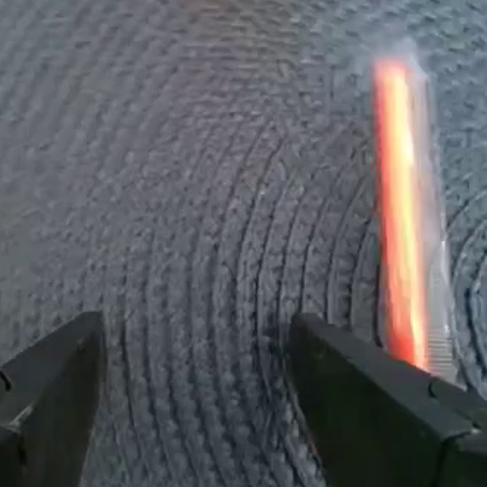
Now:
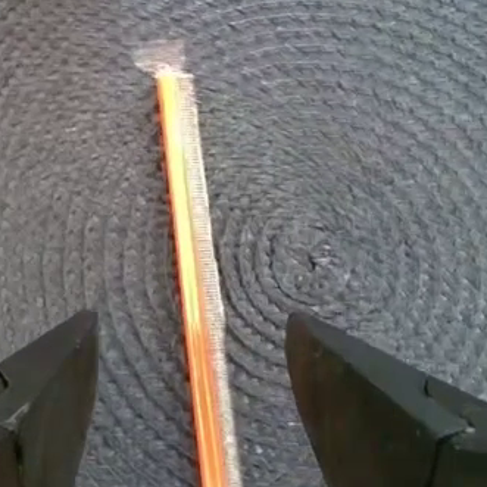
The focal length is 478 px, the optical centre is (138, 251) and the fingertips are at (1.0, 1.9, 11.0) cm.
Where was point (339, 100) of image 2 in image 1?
out of view
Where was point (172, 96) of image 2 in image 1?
[407, 98]
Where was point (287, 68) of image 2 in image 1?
out of view
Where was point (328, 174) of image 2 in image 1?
out of view
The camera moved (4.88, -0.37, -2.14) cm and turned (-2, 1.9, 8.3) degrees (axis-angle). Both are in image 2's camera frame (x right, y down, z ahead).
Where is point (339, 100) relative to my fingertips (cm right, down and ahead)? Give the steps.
Same point in image 1: out of view, so can't triangulate
Estimated depth ~ 13.3 cm
Right of the camera = (x - centre x) * depth / focal length = (339 - 138) * 13.3 / 478 = 5.6 cm
Down from the camera = (y - centre y) * depth / focal length = (100 - 251) * 13.3 / 478 = -4.2 cm
From the fingertips = (right, down, depth) - fingertips = (5.6, -4.2, 13.3) - (1.0, 1.9, 11.0) = (4.6, -6.1, 2.3) cm
If I closed now, would that point be between the fingertips? no
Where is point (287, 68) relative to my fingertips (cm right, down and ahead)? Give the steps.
Same point in image 1: out of view, so can't triangulate
Estimated depth ~ 13.6 cm
Right of the camera = (x - centre x) * depth / focal length = (287 - 138) * 13.6 / 478 = 4.2 cm
Down from the camera = (y - centre y) * depth / focal length = (68 - 251) * 13.6 / 478 = -5.2 cm
From the fingertips = (right, down, depth) - fingertips = (4.2, -5.2, 13.6) - (1.0, 1.9, 11.0) = (3.2, -7.1, 2.6) cm
If I closed now, would that point be between the fingertips? no
